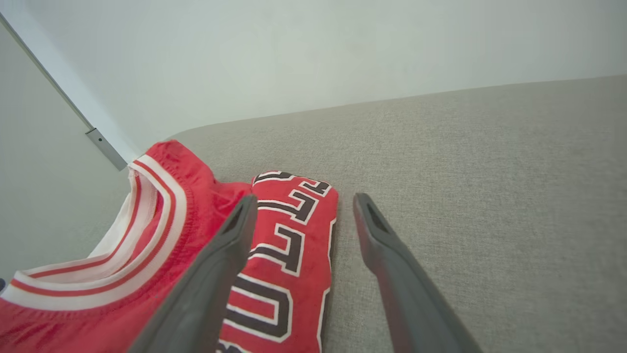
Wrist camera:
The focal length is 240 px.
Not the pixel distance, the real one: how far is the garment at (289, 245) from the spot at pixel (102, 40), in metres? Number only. 0.941
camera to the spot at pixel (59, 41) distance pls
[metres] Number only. 0.719
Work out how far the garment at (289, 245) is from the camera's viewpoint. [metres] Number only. 0.147
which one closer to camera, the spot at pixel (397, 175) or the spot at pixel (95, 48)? spot at pixel (397, 175)
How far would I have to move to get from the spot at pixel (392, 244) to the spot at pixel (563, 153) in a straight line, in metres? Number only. 0.194
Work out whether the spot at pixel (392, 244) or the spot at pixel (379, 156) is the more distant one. spot at pixel (379, 156)
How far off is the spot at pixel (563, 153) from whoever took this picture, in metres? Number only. 0.176
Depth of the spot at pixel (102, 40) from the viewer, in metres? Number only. 0.677
